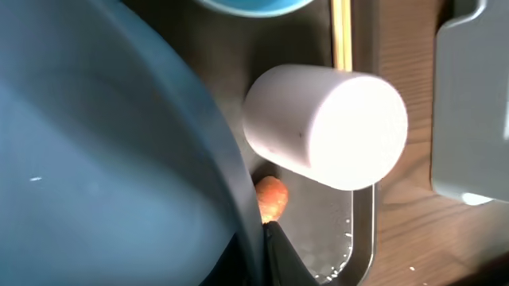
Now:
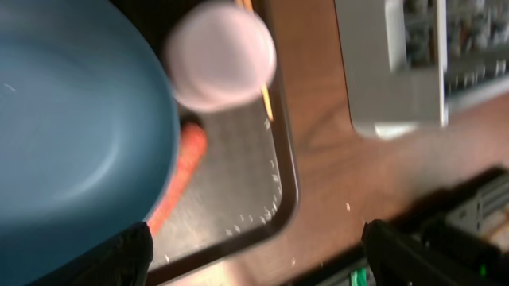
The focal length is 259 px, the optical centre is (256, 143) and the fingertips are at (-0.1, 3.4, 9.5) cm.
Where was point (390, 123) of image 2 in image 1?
[481, 196]
